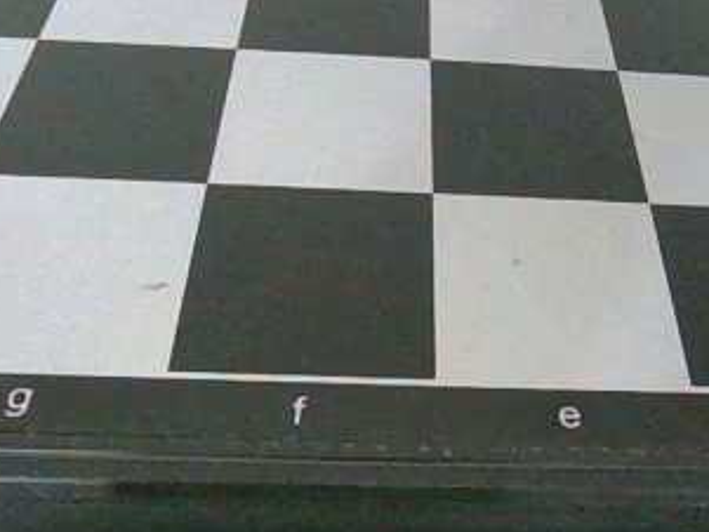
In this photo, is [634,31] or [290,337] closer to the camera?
[290,337]

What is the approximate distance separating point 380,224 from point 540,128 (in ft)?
0.14

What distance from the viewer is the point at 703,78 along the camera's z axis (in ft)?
0.62

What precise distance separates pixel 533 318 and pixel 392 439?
0.03 m

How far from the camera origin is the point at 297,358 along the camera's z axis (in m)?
0.14

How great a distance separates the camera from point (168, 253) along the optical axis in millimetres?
155

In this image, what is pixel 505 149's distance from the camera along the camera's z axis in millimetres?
173

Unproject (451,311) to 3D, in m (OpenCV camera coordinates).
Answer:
(0.016, 0.007, 0.147)

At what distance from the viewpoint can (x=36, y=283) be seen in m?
0.15

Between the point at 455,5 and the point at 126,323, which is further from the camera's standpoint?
the point at 455,5

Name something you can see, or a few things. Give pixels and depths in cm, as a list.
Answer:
- chessboard (453, 497): 13.8 cm

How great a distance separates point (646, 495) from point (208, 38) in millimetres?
125

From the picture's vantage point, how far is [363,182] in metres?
0.17

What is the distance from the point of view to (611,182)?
0.17m

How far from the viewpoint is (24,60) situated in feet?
0.61

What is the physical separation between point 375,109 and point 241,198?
35 mm

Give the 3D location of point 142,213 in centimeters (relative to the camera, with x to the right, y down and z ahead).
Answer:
(-3.5, -0.9, 16.1)

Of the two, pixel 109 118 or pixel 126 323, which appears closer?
pixel 126 323
